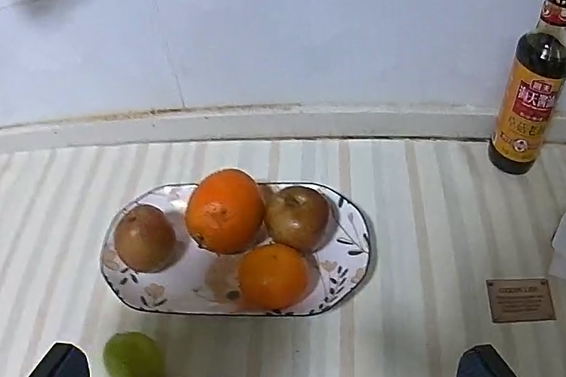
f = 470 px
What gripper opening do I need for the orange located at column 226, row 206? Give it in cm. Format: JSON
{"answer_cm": 7.2}
